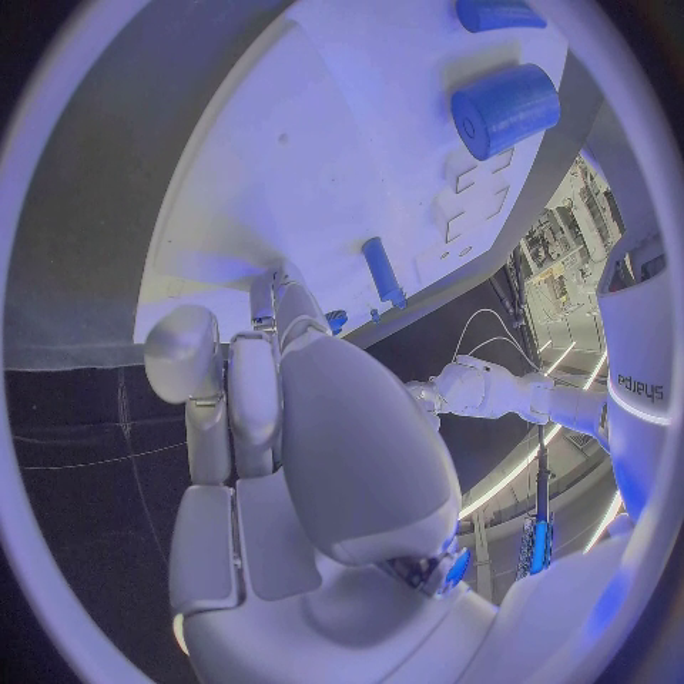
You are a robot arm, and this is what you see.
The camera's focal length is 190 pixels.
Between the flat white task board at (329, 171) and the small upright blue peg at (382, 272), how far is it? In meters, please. Approx. 0.069 metres
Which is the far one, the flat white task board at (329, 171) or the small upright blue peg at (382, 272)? The small upright blue peg
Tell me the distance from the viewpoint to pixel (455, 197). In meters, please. Approx. 0.119 metres
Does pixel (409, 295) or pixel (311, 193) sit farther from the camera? Pixel (409, 295)
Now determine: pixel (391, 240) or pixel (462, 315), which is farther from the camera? Pixel (462, 315)
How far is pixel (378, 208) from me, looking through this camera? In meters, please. Approx. 0.130 metres
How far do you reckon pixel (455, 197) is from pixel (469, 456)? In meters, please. Approx. 1.217 metres
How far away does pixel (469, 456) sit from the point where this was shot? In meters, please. Approx. 0.893 metres
